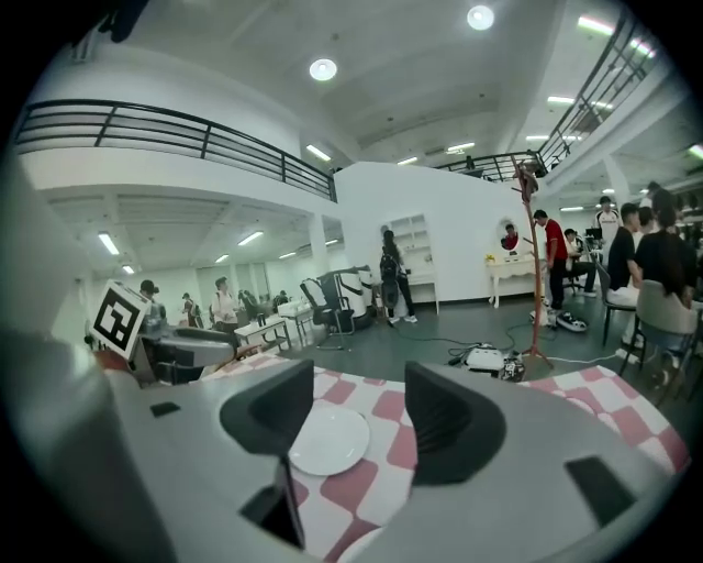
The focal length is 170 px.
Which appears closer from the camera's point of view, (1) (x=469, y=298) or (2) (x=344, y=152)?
(1) (x=469, y=298)

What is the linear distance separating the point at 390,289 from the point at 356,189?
8.679ft

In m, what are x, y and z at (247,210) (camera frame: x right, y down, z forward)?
(-2.213, -1.409, 2.831)

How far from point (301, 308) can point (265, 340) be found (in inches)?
32.41

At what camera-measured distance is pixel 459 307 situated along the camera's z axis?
2.890 metres

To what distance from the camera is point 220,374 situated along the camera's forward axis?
475 mm

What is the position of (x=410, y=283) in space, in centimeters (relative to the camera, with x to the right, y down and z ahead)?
(97.5, 4.3, 302.9)

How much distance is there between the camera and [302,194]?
3005 mm

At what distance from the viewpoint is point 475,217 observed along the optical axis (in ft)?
8.897

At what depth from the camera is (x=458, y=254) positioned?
2.939m

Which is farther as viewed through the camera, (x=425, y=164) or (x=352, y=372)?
(x=425, y=164)

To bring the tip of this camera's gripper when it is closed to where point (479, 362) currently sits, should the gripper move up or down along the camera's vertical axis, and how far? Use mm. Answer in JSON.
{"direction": "down", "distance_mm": 573}

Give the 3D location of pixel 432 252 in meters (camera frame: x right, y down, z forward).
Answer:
(1.445, -0.556, 3.064)

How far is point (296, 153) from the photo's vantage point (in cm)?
325.3

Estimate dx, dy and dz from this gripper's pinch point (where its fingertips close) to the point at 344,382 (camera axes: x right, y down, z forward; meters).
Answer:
(-0.031, 0.228, 0.312)

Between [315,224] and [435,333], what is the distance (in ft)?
9.781

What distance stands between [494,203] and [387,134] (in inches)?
203.06

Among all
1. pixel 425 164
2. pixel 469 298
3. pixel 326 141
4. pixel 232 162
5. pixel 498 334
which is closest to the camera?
pixel 498 334

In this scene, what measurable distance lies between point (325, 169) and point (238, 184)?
196.75 inches

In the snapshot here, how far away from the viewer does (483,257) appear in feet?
8.981

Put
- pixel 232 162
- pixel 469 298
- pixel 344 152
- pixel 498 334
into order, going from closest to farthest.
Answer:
pixel 498 334 → pixel 232 162 → pixel 469 298 → pixel 344 152

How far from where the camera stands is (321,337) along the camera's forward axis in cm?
278.4

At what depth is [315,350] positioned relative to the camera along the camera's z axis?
2.266m

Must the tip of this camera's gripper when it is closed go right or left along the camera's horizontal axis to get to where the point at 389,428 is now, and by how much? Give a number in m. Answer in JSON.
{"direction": "right", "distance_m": 0.066}

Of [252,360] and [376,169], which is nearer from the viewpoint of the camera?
[252,360]

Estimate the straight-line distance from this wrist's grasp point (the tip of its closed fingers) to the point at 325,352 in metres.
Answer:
2.292

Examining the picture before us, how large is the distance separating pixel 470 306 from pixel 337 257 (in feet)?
15.112
